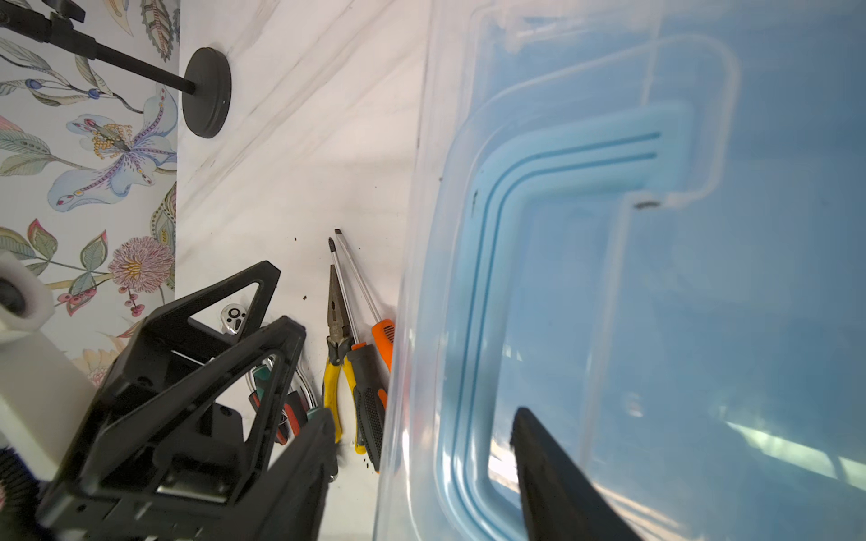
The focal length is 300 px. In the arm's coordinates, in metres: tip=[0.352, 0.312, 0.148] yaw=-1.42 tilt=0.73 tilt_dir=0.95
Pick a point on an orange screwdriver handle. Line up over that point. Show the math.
Orange screwdriver handle: at (383, 329)
Where the gripper would land: (524, 336)
Offset right in the picture ≈ -0.111 m
Offset up in the picture ≈ -0.004 m
Picture right, in the arm's axes = (cos(yaw), sin(yaw)) = (cos(-1.42), sin(-1.42)) = (0.150, -0.989)
Picture up, in the arm's axes = (-sin(yaw), cos(yaw)) = (0.989, 0.150)
Move = offset right * picture right + offset up * picture up = -0.111 * (0.150, -0.989) + (-0.004) * (0.989, 0.150) = (-0.021, 0.109) m
New position = tip + move = (0.352, 0.312) + (-0.021, 0.109) = (0.331, 0.421) m
Length of the move = sqrt((-0.021)^2 + 0.109^2) = 0.111 m
Lined up before moving (within 0.02 m)? 0.111 >= 0.02, so no
